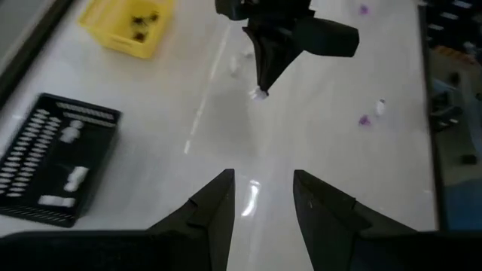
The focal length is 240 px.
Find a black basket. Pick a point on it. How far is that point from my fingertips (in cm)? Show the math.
Where the fingertips would meet: pixel (265, 180), depth: about 11.0 cm
Black basket: pixel (41, 159), depth: about 33.6 cm
Ahead = object depth - fingertip depth = 33.6 - 11.0 = 22.6 cm
Right of the fingertips: about -29.2 cm
Down from the fingertips: about 1.1 cm
Distance = sqrt(ahead^2 + right^2 + down^2) = sqrt(22.6^2 + (-29.2)^2 + 1.1^2) = 36.9 cm
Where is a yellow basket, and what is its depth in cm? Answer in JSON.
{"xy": [126, 23], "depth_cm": 44.0}
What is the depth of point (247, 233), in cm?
35.6
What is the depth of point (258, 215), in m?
0.367
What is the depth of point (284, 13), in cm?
25.4
